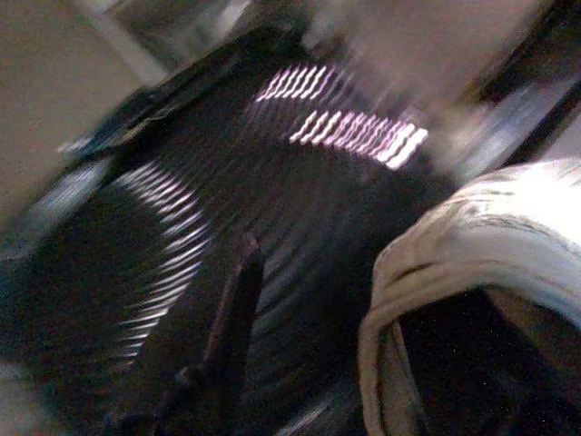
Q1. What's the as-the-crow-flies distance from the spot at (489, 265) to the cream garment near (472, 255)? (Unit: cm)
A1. About 0.4 centimetres.

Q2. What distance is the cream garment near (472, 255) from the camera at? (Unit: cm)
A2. About 7.2 centimetres.

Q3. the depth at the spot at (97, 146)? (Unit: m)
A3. About 0.392 metres.

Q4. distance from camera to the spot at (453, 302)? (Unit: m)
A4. About 0.072 metres.

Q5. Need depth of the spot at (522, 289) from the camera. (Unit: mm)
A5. About 66 millimetres.

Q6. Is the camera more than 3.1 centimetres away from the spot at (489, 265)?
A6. Yes.

